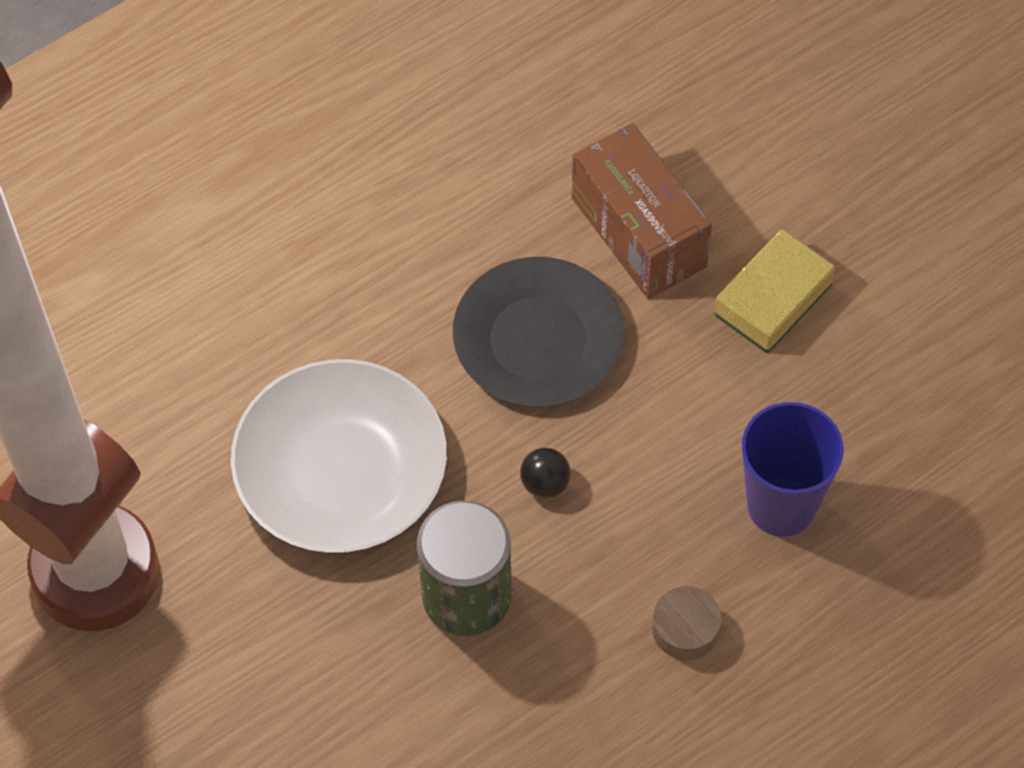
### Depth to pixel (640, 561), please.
7.2 feet.

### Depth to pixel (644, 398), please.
7.4 feet.

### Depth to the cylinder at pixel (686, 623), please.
7.0 feet.

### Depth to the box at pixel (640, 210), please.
7.4 feet.

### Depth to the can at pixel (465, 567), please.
6.8 feet.

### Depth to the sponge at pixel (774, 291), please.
7.4 feet.

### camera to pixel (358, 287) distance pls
7.6 feet.

